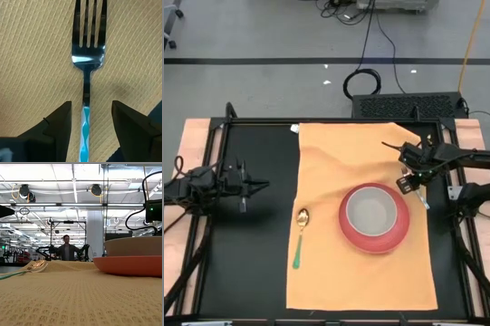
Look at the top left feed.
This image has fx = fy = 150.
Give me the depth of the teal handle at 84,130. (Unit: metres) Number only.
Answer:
0.118
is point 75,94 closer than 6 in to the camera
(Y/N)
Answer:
Y
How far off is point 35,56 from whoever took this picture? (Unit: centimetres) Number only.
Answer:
10.3
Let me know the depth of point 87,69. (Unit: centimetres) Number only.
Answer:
10.6
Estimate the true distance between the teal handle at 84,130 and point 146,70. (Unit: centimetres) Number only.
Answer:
6.6
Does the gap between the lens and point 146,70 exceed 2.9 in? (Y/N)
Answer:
Y
